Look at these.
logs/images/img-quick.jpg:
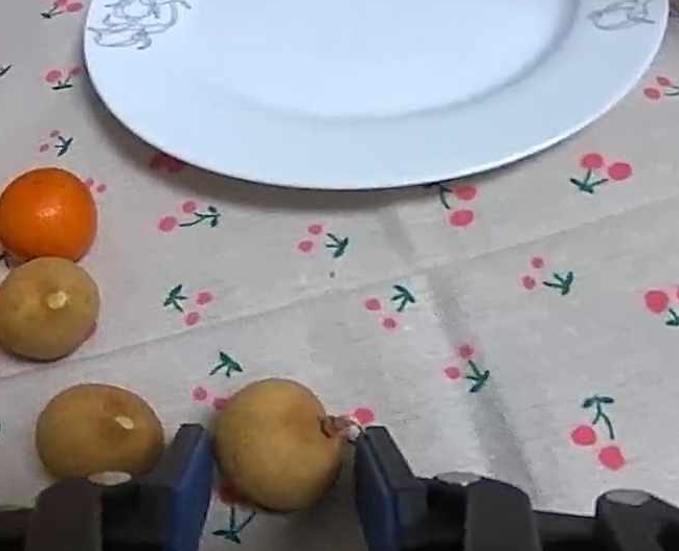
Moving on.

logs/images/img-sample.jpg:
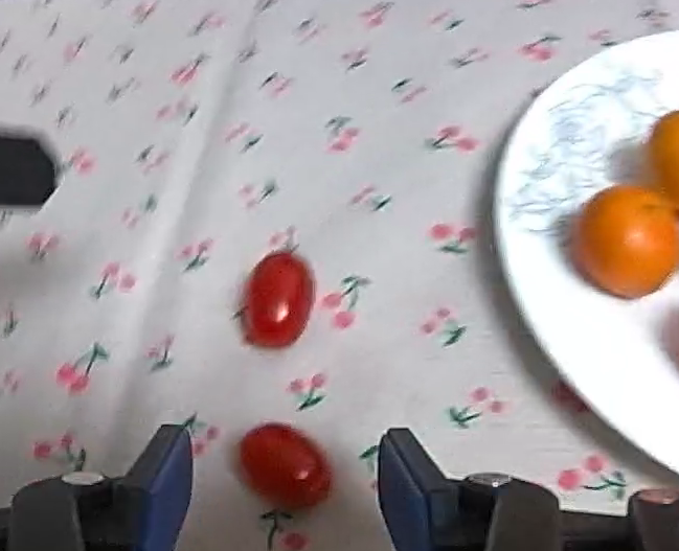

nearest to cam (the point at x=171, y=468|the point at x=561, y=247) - the point at x=171, y=468
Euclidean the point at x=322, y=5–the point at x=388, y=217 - 14 centimetres
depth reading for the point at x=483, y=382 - 22 centimetres
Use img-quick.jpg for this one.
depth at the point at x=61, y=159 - 25 centimetres
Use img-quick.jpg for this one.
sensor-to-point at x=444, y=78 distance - 24 centimetres
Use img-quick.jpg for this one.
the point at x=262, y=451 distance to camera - 14 centimetres
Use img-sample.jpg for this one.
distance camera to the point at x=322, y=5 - 35 centimetres
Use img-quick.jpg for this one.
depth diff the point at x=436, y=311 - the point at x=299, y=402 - 4 centimetres
